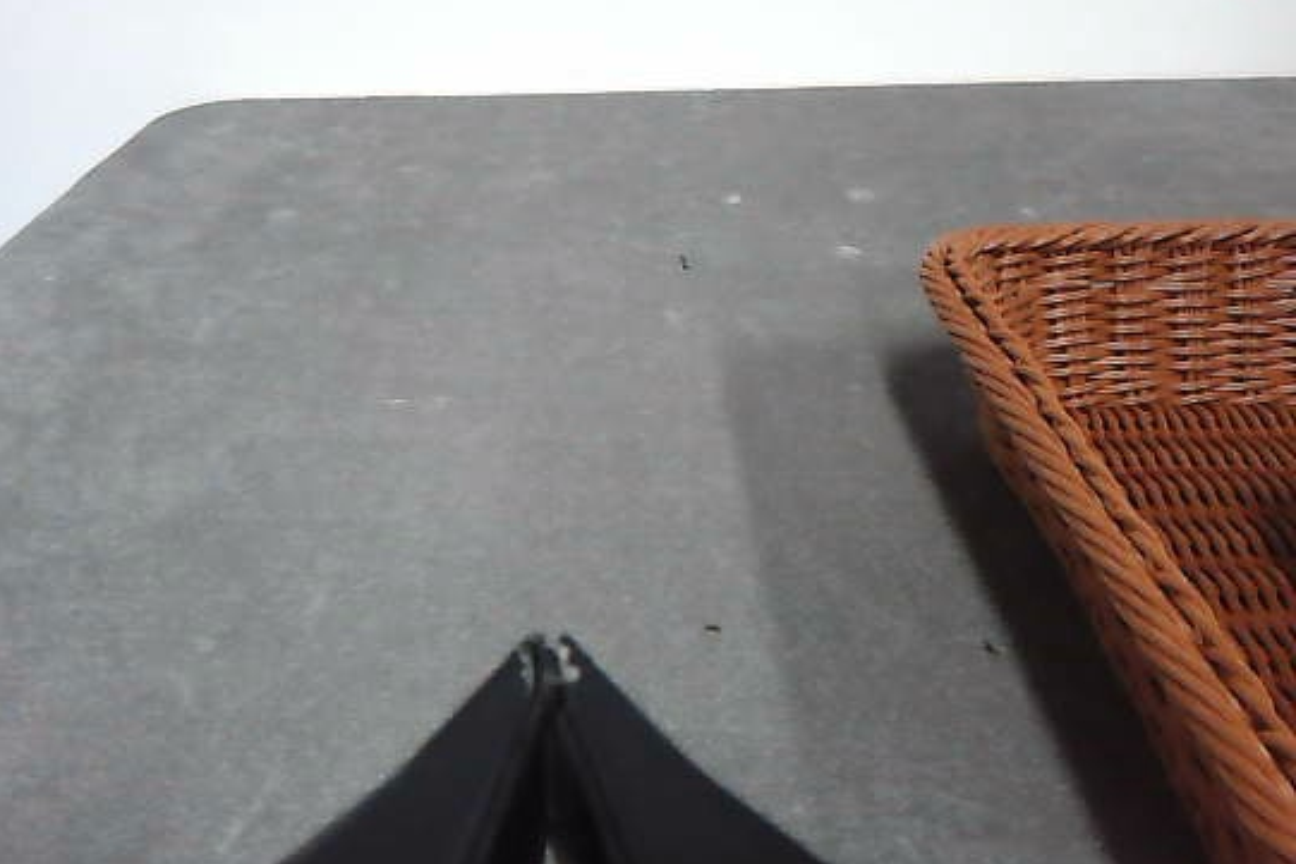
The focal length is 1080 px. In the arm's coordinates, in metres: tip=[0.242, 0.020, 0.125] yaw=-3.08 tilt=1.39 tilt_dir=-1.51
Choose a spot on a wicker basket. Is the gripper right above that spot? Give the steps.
Wicker basket: at (1129, 350)
Where the gripper would land: below the image
Offset right in the image ≈ 0.195 m
Offset up in the image ≈ 0.243 m
Image right, in the arm's axes = (cos(yaw), sin(yaw)) = (cos(-3.08), sin(-3.08)) = (-0.998, -0.062)
Image up, in the arm's axes = (-sin(yaw), cos(yaw)) = (0.062, -0.998)
Move = offset right × image right + offset up × image up = 0.195 × (-0.998, -0.062) + 0.243 × (0.062, -0.998) = (-0.180, -0.255) m
New position = tip + move = (0.242, 0.020) + (-0.180, -0.255) = (0.062, -0.235) m
Length of the move = √((-0.180)² + (-0.255)²) = 0.312 m
Lined up (within 0.02 m)? 0.312 ≥ 0.02, so no
